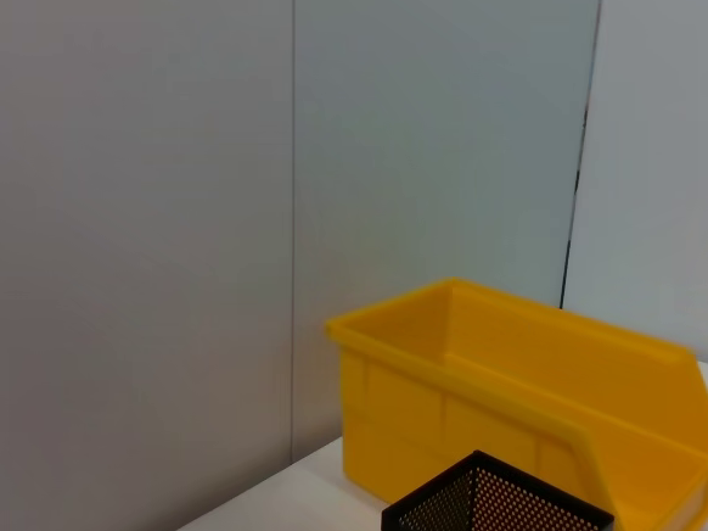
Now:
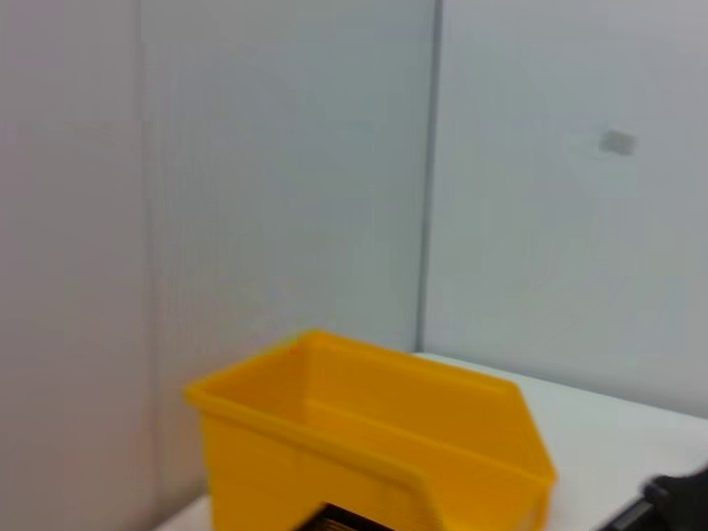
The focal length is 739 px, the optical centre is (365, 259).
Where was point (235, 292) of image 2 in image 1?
[377, 233]
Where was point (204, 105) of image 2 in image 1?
[361, 28]
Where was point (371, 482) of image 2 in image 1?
[525, 437]
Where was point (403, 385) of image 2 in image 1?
[555, 343]
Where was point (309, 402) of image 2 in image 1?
[448, 355]
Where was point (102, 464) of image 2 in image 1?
[239, 394]
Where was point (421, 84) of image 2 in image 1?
[587, 26]
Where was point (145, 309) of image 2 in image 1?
[289, 240]
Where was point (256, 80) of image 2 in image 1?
[415, 6]
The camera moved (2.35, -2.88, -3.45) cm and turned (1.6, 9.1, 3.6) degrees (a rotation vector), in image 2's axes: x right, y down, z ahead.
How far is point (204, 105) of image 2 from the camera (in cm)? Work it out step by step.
Same point in image 1: (361, 28)
Lens distortion: small
With the camera's turn undone = (361, 28) rotated by (-1.6, -9.1, -3.6) degrees = (229, 52)
Disparity in y = 52 - 105 = -53 px
Pixels from centre = 52 - 259 = -207 px
Depth = (focal length · move down - pixels from centre · move ahead) / disparity = (739 · (-2.88) - (-207) · (-3.45)) / (-53) = (-2128.32 - 714.15) / (-53) = -2842.47 / (-53) = 53.6 cm
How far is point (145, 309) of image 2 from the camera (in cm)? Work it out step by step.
Same point in image 1: (289, 240)
Lens distortion: small
With the camera's turn undone = (289, 240) rotated by (-1.6, -9.1, -3.6) degrees = (167, 269)
Disparity in y = 269 - 309 = -40 px
Pixels from centre = 269 - 259 = 10 px
Depth = (focal length · move down - pixels from centre · move ahead) / disparity = (739 · (-2.88) - 10 · (-3.45)) / (-40) = (-2128.32 - (-34.5)) / (-40) = -2093.82 / (-40) = 52.3 cm
